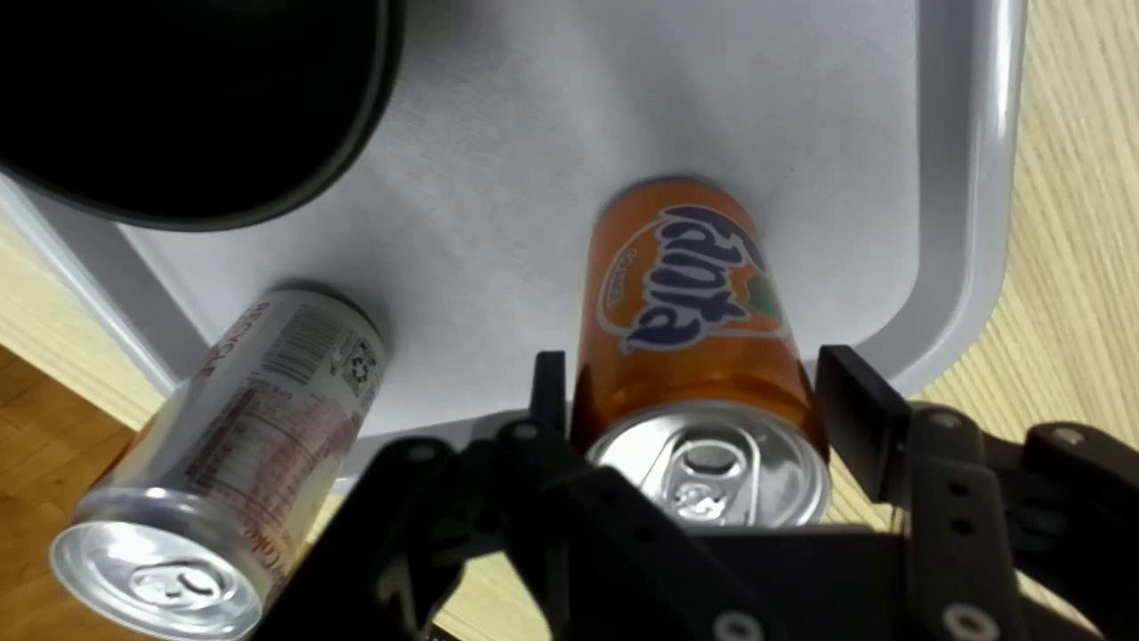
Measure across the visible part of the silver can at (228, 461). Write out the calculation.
Physical size ≈ 5.3 cm
Endpoints: (159, 413), (312, 521)
Size in the image = √((312 - 159)² + (521 - 413)²) = 187 px
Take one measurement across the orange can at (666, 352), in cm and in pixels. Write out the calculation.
Physical size ≈ 5.0 cm
Endpoints: (579, 352), (796, 352)
Size in the image = 796 - 579 = 217 px
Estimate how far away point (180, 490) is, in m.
0.163
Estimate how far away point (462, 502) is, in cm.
11.2
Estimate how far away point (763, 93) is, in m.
0.190
